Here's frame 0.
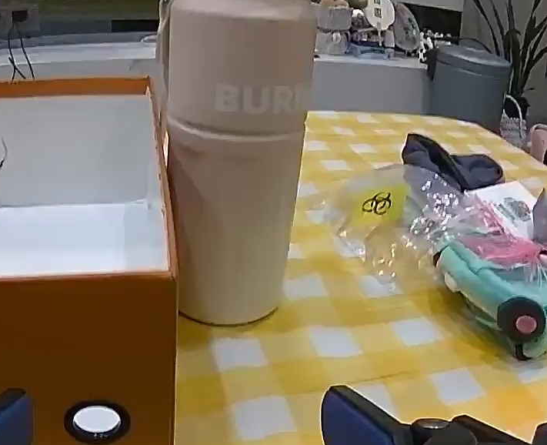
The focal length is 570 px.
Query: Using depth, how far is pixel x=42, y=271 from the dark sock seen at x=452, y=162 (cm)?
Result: About 37.7 centimeters.
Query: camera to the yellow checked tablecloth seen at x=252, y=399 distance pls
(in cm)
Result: About 30.1 centimeters.
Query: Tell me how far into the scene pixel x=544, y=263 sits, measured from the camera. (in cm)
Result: About 40.2 centimeters.
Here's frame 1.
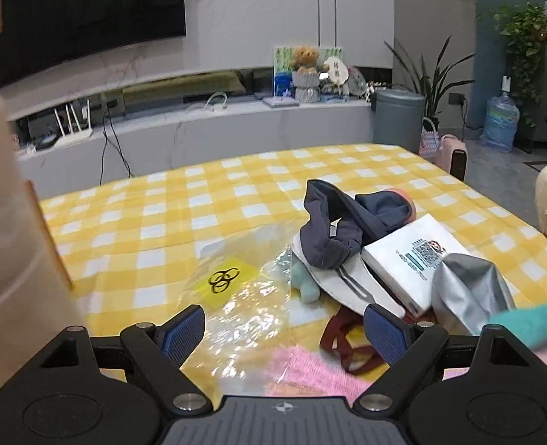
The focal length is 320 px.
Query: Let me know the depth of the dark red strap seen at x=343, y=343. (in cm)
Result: About 19.5 centimeters.
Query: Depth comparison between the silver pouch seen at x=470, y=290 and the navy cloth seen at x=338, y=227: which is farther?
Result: The navy cloth.
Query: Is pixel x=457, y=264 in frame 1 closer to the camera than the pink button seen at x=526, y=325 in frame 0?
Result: Yes.
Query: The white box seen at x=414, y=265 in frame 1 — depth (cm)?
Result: About 22.8 centimeters.
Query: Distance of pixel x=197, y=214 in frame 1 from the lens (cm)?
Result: About 36.7 centimeters.
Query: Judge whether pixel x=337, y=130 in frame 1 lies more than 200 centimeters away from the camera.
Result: No.
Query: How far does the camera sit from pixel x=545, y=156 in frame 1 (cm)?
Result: About 184.8 centimeters.
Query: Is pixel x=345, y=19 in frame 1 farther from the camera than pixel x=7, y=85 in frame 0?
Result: Yes.
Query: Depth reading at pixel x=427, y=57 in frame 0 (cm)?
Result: About 177.3 centimeters.
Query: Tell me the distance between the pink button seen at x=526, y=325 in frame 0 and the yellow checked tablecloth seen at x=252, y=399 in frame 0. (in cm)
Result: About 17.7 centimeters.
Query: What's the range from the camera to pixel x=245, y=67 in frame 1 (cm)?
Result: About 147.9 centimeters.
